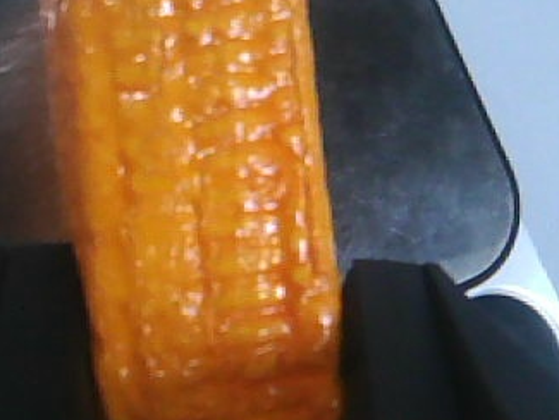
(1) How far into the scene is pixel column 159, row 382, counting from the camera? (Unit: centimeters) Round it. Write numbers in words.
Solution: ten centimetres
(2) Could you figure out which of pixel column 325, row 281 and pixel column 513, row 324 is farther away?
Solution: pixel column 513, row 324
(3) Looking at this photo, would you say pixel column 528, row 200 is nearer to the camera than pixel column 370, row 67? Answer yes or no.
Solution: no
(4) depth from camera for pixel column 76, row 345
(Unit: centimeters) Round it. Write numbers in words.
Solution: ten centimetres
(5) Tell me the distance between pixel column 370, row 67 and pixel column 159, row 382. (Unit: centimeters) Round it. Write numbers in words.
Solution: twelve centimetres
